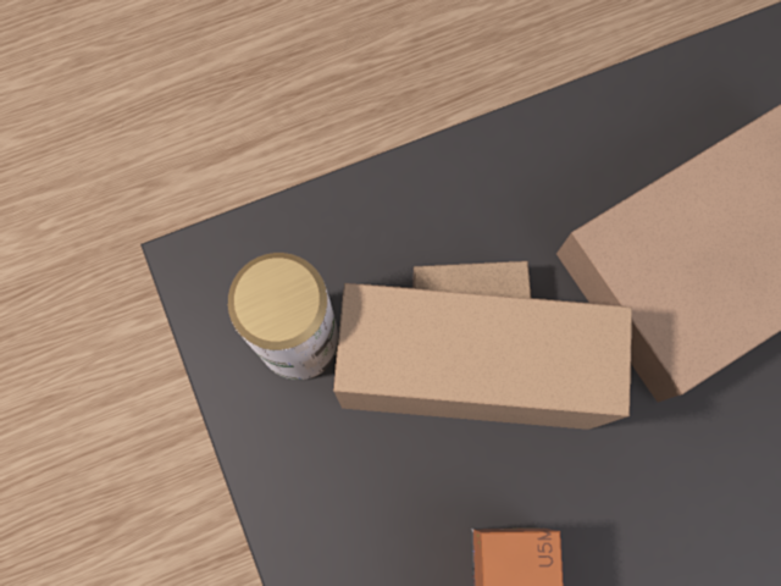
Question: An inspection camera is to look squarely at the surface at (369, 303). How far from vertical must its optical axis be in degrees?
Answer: 0

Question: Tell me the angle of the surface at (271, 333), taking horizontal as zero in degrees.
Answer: 1

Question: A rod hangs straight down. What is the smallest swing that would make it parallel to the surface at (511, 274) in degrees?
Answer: 90

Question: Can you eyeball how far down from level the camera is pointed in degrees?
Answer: 77

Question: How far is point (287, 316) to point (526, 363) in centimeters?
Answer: 13.5

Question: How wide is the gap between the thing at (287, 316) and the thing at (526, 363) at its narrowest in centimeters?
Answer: 0.6

